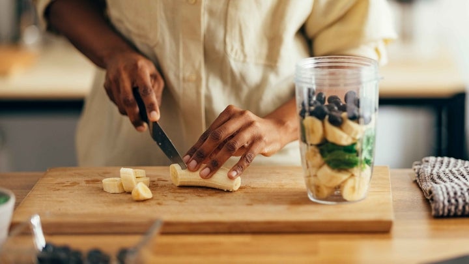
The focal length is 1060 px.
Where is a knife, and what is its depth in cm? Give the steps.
Location: (159, 133)
Edges: (133, 89), (182, 169)
Span in pixels = √((182 - 133)² + (169 - 89)²) = 94 px
Actual span ≈ 11.8 cm
Depth = focal length · actual span / span in pixels = 1060 · 11.8 / 94 = 133.1 cm
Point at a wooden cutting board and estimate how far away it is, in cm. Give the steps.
Location: (202, 205)
Edges: (22, 203), (392, 208)
Span in pixels = √((392 - 22)² + (208 - 203)²) = 370 px
Actual span ≈ 42.4 cm
Depth = focal length · actual span / span in pixels = 1060 · 42.4 / 370 = 121.5 cm
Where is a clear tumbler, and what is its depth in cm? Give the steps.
Location: (337, 125)
Edges: (337, 56), (337, 202)
Span in pixels = 202 - 56 = 146 px
Actual span ≈ 16.6 cm
Depth = focal length · actual span / span in pixels = 1060 · 16.6 / 146 = 120.5 cm
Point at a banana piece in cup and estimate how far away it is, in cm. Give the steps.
Location: (356, 185)
Edges: (345, 199), (370, 168)
Span in pixels = √((370 - 345)² + (199 - 168)²) = 40 px
Actual span ≈ 4.5 cm
Depth = focal length · actual span / span in pixels = 1060 · 4.5 / 40 = 119.2 cm
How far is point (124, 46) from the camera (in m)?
1.451
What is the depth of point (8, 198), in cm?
114.6
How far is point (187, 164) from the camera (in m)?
1.276
